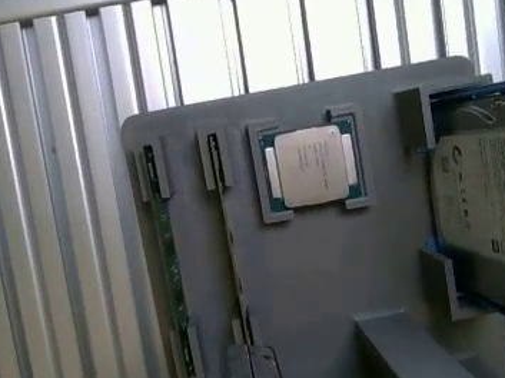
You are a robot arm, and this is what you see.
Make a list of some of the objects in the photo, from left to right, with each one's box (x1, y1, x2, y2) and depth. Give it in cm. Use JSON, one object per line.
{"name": "green RAM module", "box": [143, 146, 197, 377], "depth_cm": 32.4}
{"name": "CPU processor", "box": [258, 112, 368, 213], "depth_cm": 31.7}

